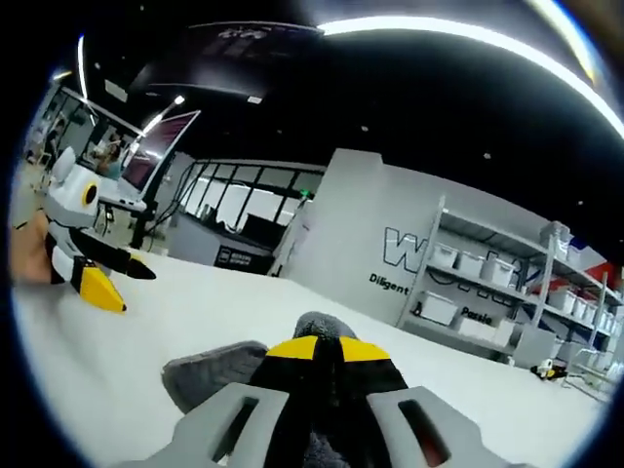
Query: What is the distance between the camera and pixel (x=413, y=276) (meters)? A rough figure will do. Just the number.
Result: 2.4
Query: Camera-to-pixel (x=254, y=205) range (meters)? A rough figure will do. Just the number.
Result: 4.3
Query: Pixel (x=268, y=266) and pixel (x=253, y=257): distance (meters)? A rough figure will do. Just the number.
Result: 0.3
